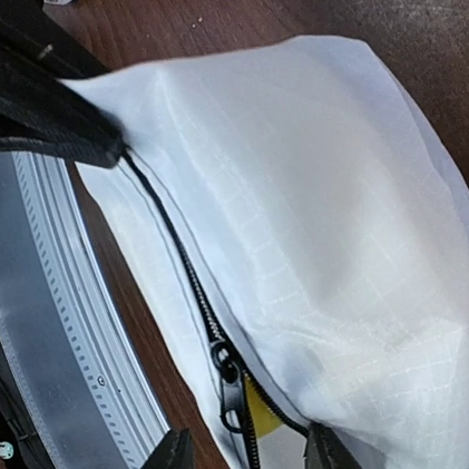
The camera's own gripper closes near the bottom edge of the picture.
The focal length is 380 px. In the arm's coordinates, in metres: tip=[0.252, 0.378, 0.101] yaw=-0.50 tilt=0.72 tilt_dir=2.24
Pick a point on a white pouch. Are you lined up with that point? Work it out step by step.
White pouch: at (322, 213)
Going straight down, the gripper lands at: (248, 446)
Gap right in the picture ≈ 0.019 m
Gap up in the picture ≈ 0.063 m
Picture right, in the arm's axes = (cos(yaw), sin(yaw)) = (cos(-0.50), sin(-0.50)) = (0.878, -0.479)
Picture up, in the arm's axes = (-sin(yaw), cos(yaw)) = (0.479, 0.878)
Move = gap right × picture right + gap up × picture up = 0.019 × (0.878, -0.479) + 0.063 × (0.479, 0.878) = (0.047, 0.046) m
Target = tip + move = (0.252, 0.378) + (0.047, 0.046) = (0.299, 0.424) m
Distance to move = √(0.047² + 0.046²) = 0.066 m
Lined up (within 0.02 m)? 0.066 ≥ 0.02, so no
